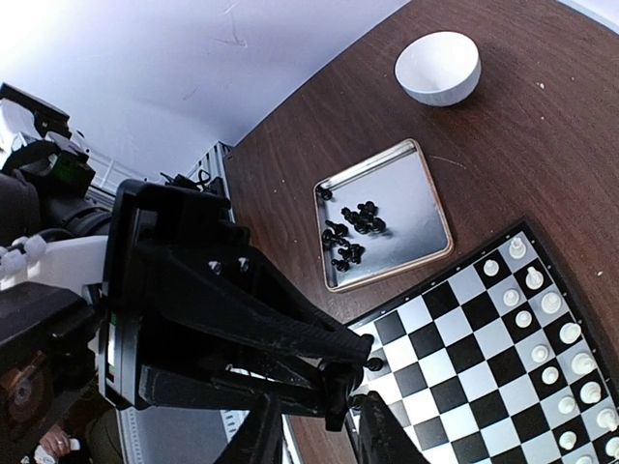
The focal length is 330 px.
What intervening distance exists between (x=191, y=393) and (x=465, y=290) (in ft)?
0.94

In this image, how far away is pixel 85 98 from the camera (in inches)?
22.02

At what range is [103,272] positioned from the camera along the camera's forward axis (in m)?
0.11

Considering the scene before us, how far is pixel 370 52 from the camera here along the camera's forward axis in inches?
21.51

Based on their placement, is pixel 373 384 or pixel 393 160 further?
pixel 393 160

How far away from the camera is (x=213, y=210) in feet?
0.47

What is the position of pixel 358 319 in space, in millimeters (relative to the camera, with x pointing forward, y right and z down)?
(371, 51, 105)

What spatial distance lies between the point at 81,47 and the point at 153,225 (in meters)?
0.65

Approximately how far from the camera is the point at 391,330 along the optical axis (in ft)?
1.12

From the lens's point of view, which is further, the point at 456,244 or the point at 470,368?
the point at 456,244

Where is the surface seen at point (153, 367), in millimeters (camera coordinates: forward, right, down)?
(102, -59, 50)

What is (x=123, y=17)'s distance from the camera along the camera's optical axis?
45.6cm

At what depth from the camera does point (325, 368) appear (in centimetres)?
11.2

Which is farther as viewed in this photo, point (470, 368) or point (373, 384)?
point (373, 384)

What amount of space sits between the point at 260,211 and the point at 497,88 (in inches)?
16.80

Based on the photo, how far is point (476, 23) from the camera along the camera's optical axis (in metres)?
0.42

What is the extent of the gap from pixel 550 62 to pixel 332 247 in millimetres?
412
